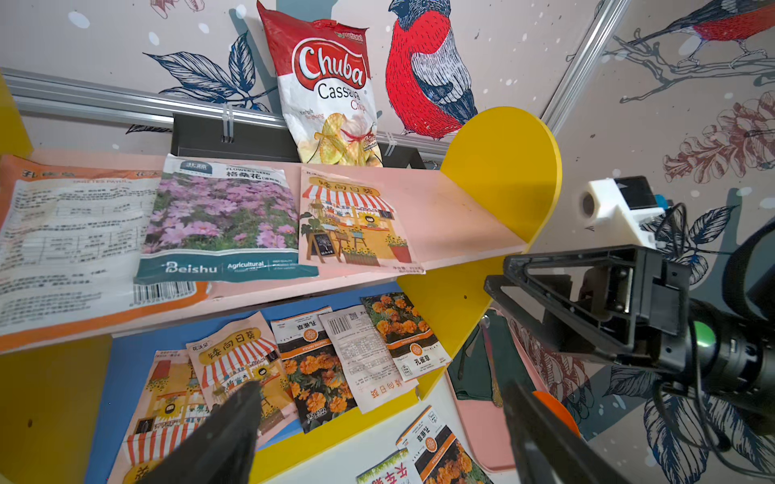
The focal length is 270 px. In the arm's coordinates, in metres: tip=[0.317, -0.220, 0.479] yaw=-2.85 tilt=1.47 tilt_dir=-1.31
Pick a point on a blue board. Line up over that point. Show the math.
Blue board: pixel (122, 397)
Spot straight below the gripper: (347, 464)
Gap right in the picture ~ -0.242 m
Gap up in the picture ~ 0.128 m
Picture right, in the arm's axes = (cos(yaw), sin(yaw)) = (cos(-2.85), sin(-2.85)) = (-0.958, -0.287)
Picture up, in the arm's axes = (-sin(yaw), cos(yaw)) = (0.287, -0.958)
Move = gap right * picture right + gap up * picture up = -0.242 * (-0.958, -0.287) + 0.128 * (0.287, -0.958) = (0.269, -0.053) m
New position = tip + move = (0.317, -0.220) + (0.269, -0.053) = (0.586, -0.273) m
Distance to move = sqrt(0.269**2 + (-0.053)**2) = 0.274 m
Lined up before the move (within 0.02 m)? 0.274 >= 0.02, so no
